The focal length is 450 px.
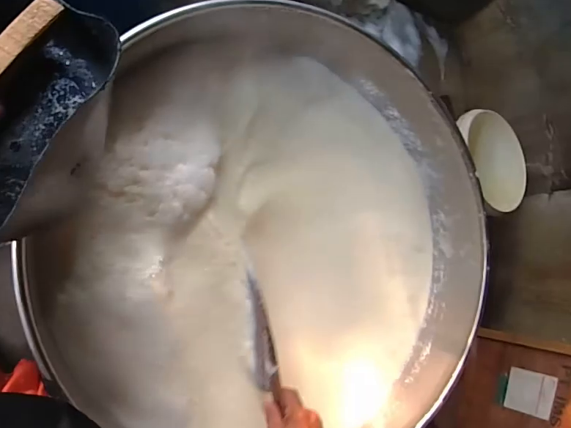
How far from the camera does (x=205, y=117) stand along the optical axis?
73.2 cm

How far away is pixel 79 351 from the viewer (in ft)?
1.972

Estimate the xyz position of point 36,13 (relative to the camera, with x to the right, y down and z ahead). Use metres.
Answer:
(-0.209, -0.196, 0.337)

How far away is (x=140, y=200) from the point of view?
26.06 inches

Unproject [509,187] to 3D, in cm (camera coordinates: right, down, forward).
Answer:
(71.1, -10.9, 128.5)

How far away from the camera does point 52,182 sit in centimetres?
37.7

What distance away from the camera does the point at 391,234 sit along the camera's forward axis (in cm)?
90.3

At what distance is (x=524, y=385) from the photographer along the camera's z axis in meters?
1.403

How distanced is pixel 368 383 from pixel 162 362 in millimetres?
417

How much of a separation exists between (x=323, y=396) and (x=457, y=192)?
1.549ft

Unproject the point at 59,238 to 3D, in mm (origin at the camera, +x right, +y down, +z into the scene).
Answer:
(-336, 30, 612)

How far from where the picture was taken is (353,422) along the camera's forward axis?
0.809 meters

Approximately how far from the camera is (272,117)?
0.805 metres

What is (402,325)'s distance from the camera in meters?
0.894

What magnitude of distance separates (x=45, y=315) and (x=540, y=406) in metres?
1.580
